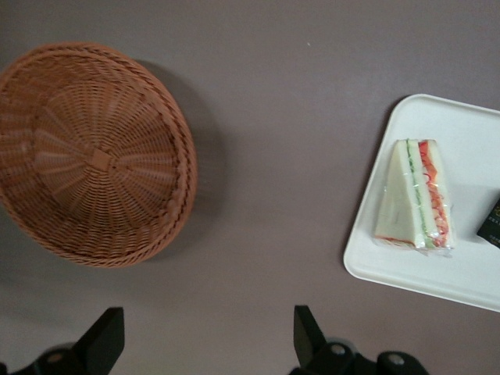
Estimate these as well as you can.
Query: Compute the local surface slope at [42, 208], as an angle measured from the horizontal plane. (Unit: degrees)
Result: 57 degrees
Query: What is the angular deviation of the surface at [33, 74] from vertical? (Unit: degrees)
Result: 29 degrees
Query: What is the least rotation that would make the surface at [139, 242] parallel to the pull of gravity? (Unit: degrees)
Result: 32 degrees
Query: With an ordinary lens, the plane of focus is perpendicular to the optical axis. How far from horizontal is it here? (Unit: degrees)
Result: 15 degrees
